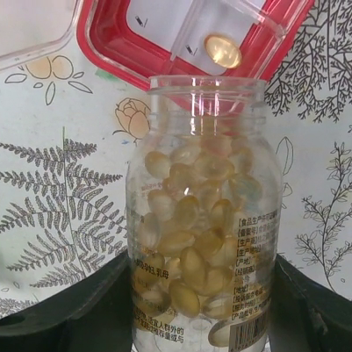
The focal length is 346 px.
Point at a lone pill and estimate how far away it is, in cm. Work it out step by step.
Position in the image: (222, 50)
Edges: (208, 36), (237, 65)
Size in the image = √((237 − 208)² + (65 − 36)²) = 41 px
Real size ≈ 1.5 cm
Depth = focal length × real size ÷ size in the image = 346 × 1.5 ÷ 41 = 12.7 cm
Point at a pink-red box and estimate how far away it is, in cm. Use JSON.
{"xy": [111, 48], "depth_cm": 11.9}
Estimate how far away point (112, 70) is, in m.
0.12
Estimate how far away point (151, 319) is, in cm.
10.6
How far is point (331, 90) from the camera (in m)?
0.14
